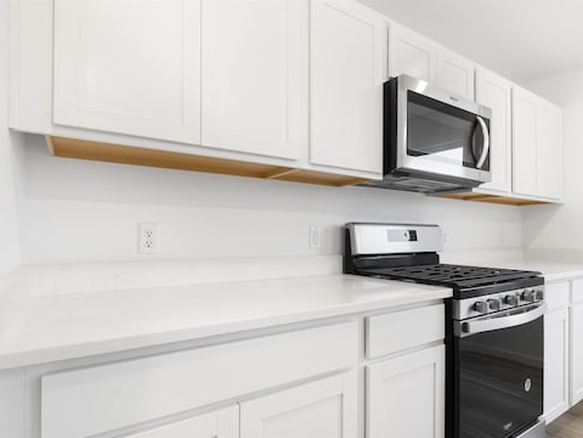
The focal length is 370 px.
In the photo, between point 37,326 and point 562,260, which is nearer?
point 37,326

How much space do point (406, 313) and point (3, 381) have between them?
3.82 ft

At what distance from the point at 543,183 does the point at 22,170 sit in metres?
3.20

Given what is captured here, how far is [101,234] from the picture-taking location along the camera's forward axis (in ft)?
4.40

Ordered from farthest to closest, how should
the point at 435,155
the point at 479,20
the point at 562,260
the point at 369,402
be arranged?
the point at 562,260 → the point at 479,20 → the point at 435,155 → the point at 369,402

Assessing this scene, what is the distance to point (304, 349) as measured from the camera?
3.51 ft

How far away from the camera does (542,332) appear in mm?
1924

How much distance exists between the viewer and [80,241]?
130cm

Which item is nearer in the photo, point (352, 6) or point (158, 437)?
point (158, 437)

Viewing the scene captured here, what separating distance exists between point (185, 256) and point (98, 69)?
744mm

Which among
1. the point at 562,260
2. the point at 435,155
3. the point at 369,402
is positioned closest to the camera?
the point at 369,402

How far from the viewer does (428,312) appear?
1.41 metres

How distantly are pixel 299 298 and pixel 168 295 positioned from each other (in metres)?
0.46

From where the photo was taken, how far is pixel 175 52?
1.20 metres

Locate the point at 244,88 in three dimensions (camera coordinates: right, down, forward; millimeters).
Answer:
(-173, -481, 1344)

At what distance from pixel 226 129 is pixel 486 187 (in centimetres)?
179

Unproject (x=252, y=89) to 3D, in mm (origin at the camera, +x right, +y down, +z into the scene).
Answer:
(-148, -482, 1360)

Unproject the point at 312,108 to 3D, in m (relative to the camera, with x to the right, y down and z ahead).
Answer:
(0.09, -0.45, 1.51)

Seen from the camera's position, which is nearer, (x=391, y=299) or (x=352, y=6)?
(x=391, y=299)

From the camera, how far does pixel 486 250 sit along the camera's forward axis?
2868mm

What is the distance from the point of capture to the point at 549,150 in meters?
2.86

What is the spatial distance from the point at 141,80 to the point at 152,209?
20.0 inches

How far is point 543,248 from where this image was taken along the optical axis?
3.10 meters
